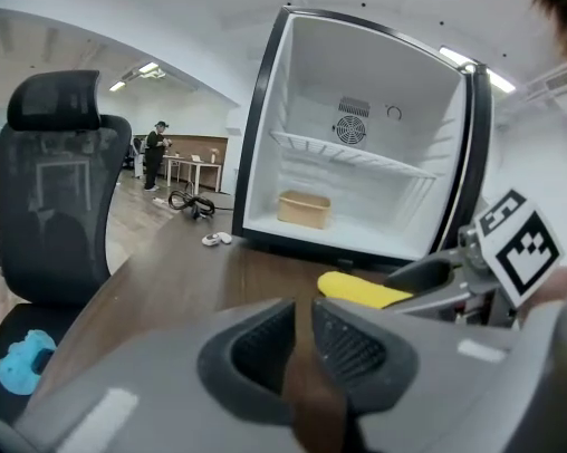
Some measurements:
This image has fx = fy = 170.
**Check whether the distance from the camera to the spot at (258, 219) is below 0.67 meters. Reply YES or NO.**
YES

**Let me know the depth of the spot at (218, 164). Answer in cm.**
Estimated at 355.2 centimeters.

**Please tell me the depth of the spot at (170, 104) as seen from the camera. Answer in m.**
Roughly 3.282 meters from the viewpoint.

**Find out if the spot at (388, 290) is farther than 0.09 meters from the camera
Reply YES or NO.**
YES

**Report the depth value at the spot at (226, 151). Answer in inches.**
Close to 135.4 inches.

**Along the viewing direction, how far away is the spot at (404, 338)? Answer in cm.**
5.0 centimeters, roughly.

